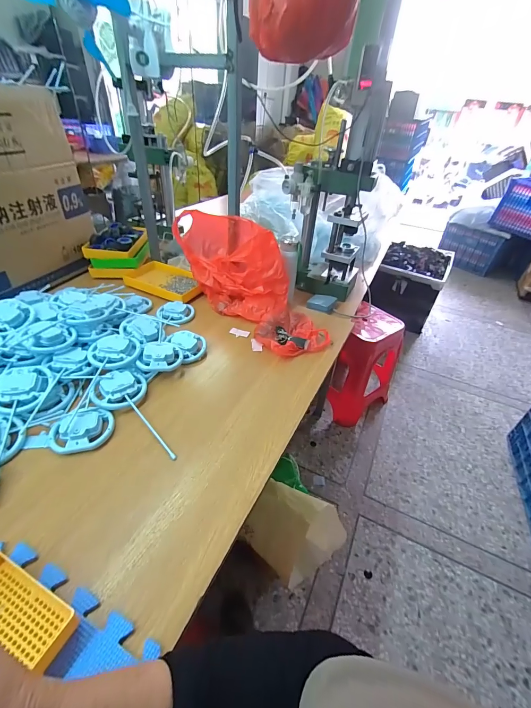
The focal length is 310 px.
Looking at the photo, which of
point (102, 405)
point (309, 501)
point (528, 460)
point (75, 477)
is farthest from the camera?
point (528, 460)

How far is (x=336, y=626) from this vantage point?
1.01 m

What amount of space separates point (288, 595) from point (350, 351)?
1005mm

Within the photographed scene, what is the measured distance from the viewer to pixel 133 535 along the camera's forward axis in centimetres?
44.5

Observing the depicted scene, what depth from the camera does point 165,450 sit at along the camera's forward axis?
54.6 cm

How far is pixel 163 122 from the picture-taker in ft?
4.56

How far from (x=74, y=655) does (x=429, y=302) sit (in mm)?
2635

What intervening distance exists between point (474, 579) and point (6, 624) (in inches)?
57.80

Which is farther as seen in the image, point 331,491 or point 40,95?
point 331,491

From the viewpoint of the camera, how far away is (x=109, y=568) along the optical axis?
16.26 inches

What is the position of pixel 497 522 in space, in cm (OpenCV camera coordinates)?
(102.4, 74.5, 135.9)

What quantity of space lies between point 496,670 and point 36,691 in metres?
1.43

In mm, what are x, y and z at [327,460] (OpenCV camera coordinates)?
(296, 509, 1471)

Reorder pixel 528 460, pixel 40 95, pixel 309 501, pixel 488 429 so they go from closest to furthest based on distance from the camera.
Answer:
pixel 309 501
pixel 40 95
pixel 528 460
pixel 488 429

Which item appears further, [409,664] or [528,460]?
[528,460]

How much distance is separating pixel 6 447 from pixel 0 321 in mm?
308

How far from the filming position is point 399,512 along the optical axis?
52.06 inches

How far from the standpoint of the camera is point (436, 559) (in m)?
1.21

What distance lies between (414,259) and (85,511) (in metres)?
2.72

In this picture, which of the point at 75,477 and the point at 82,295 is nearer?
the point at 75,477

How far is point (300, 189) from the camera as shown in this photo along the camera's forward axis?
0.98 metres

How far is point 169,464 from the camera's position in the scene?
1.748 ft

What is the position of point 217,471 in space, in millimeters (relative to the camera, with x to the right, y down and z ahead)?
(-82, 201, 529)
